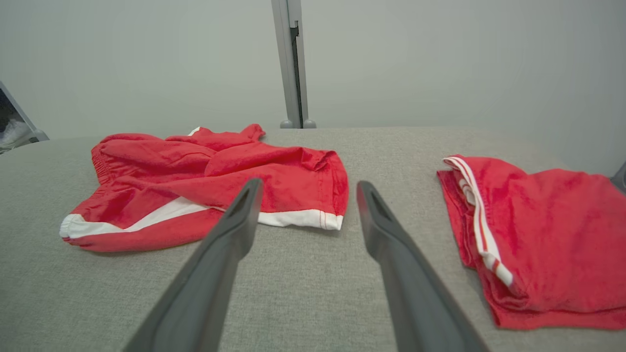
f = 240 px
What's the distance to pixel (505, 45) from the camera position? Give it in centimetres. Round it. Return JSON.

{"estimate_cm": 54}

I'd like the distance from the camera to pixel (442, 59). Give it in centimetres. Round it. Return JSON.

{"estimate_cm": 58}

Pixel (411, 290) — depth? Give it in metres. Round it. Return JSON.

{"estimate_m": 0.06}

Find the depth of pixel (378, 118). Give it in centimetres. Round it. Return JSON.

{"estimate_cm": 70}

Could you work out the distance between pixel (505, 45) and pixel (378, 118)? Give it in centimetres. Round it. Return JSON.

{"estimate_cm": 33}

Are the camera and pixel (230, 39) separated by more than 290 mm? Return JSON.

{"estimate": true}

